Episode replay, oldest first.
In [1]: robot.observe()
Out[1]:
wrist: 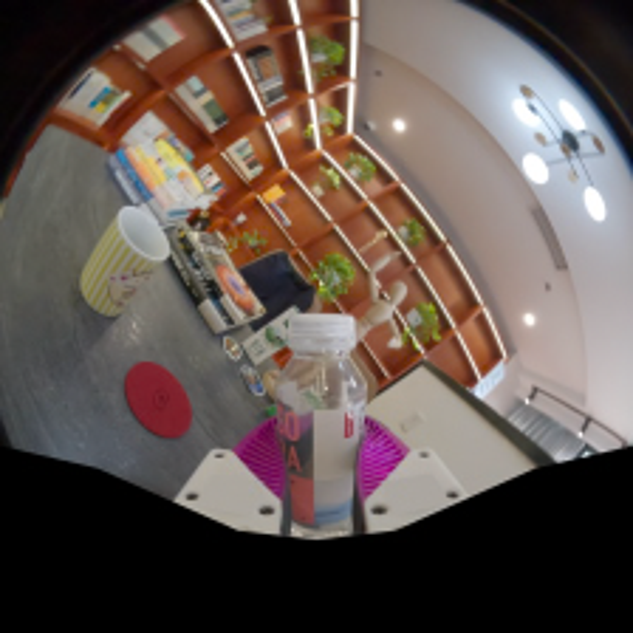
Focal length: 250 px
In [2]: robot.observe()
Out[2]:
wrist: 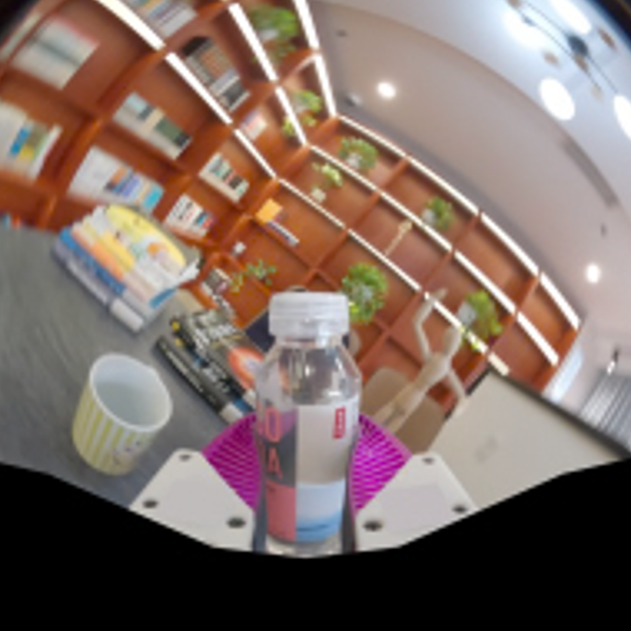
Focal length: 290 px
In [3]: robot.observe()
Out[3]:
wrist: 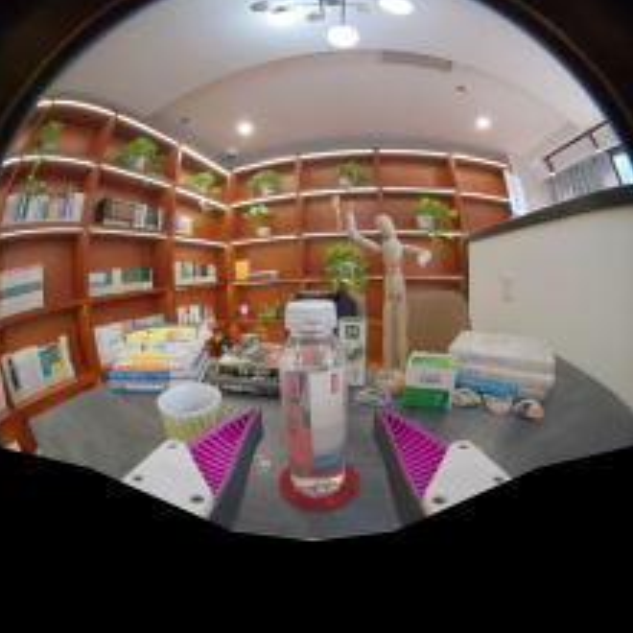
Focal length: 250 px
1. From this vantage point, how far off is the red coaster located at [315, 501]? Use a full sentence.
The camera is separated from the red coaster located at [315, 501] by 0.17 m.
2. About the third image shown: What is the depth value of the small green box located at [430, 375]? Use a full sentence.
Along the camera's viewing axis, the small green box located at [430, 375] is 0.30 m out.
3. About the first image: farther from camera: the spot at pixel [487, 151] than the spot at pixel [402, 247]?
No.
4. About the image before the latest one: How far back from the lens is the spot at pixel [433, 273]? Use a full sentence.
From where the picture was taken, the spot at pixel [433, 273] is about 2.17 m away.
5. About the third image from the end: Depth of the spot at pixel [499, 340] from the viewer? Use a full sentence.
The camera sees the spot at pixel [499, 340] at a depth of 2.24 m.
